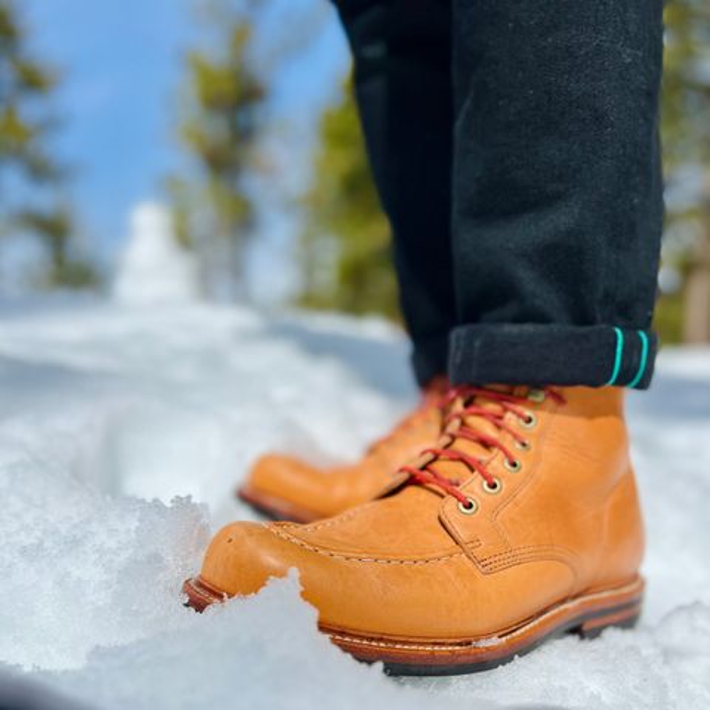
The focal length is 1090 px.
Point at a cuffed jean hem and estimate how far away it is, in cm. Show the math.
Location: (552, 355)
Edges: (450, 354), (654, 357)
Apparent span = √((654 - 450)² + (357 - 354)²) = 204 px
True span ≈ 13.7 cm
Distance = focal length · true span / apparent span = 1090 · 13.7 / 204 = 73.2 cm
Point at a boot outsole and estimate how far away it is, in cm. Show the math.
Location: (479, 648)
Edges: (187, 604), (635, 621)
Apparent span = √((635 - 187)² + (621 - 604)²) = 448 px
True span ≈ 28.1 cm
Distance = focal length · true span / apparent span = 1090 · 28.1 / 448 = 68.4 cm
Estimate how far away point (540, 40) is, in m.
0.709
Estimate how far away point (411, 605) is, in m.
0.662
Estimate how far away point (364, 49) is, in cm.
101.5
